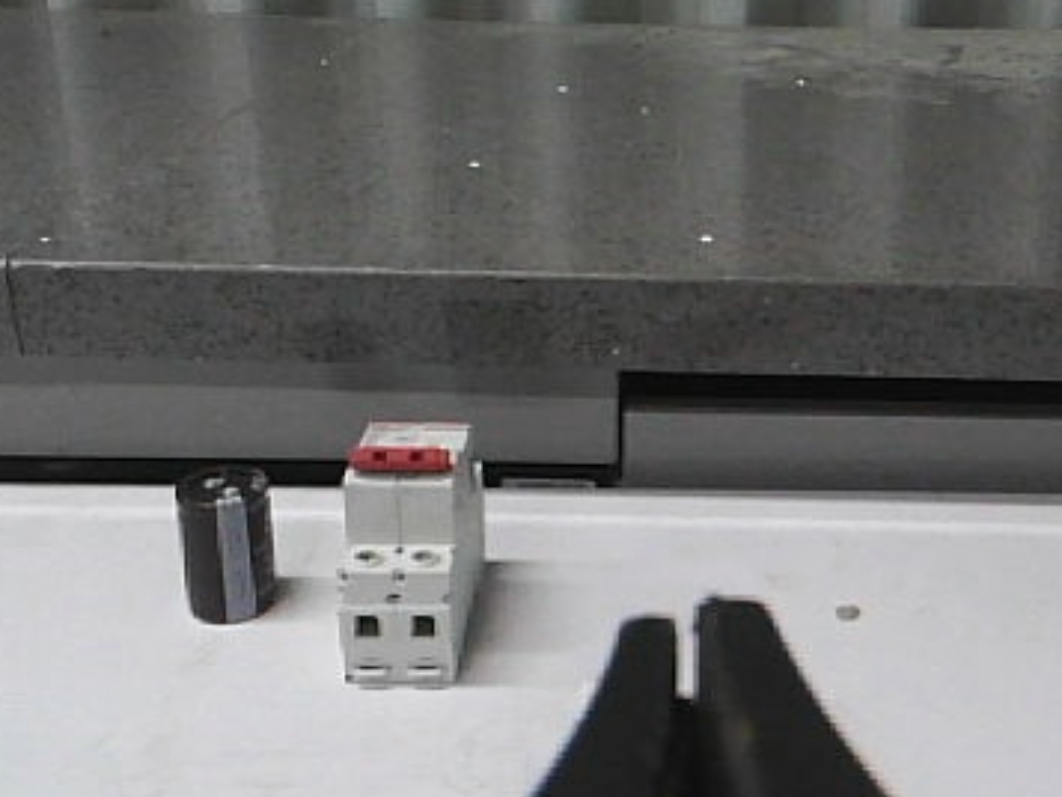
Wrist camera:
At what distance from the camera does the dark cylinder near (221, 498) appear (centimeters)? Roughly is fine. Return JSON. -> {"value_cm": 48}
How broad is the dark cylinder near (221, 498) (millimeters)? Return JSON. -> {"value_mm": 28}
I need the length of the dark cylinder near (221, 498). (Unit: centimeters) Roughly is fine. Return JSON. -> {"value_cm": 5}
